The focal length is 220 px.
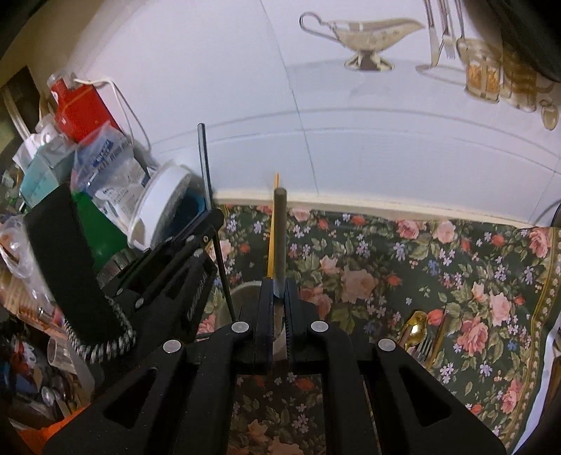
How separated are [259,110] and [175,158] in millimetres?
241

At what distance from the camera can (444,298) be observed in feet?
0.769

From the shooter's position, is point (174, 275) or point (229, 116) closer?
point (174, 275)

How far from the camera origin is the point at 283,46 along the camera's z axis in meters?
0.181

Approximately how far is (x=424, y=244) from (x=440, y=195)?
3.32 inches

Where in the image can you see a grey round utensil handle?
[279, 238]

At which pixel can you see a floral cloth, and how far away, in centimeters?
(403, 266), 28.8 centimeters

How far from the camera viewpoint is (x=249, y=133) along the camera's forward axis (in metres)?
0.310

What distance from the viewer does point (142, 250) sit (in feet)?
1.230

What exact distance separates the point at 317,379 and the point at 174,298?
8.94 inches

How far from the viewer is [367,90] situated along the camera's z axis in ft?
0.640

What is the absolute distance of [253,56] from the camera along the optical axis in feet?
0.661

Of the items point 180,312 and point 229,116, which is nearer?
point 180,312

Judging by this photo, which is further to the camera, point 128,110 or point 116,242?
point 116,242

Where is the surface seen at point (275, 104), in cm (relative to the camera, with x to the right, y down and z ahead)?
(0.2, -17.0, 25.5)

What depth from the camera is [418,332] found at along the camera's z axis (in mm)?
217

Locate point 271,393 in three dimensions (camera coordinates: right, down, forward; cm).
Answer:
(-0.4, 22.0, 23.5)

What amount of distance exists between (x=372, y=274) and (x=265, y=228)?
21.6 centimetres

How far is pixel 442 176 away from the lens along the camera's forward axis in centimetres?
23.5
